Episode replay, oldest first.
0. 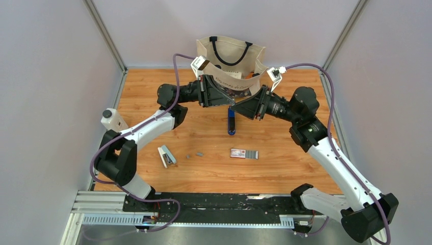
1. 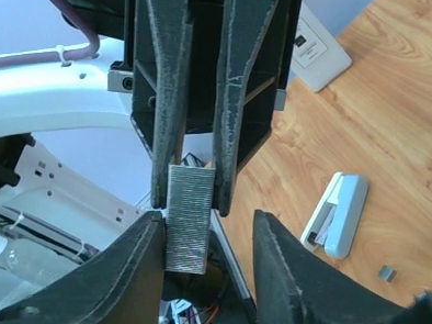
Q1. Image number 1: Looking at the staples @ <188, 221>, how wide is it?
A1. Probably around 1.2cm.

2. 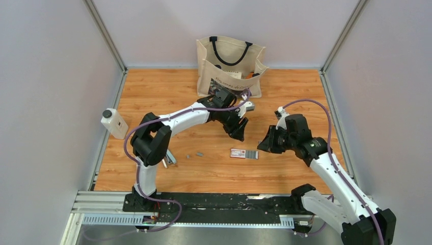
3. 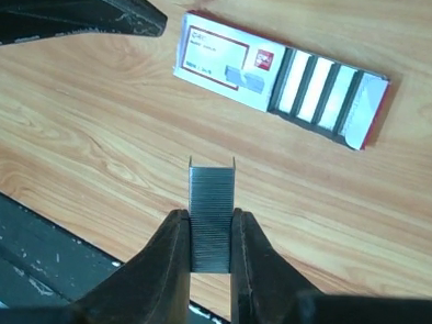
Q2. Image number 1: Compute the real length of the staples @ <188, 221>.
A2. It measures roughly 3.2cm.

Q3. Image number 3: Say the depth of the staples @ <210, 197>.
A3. Close to 13.1cm.

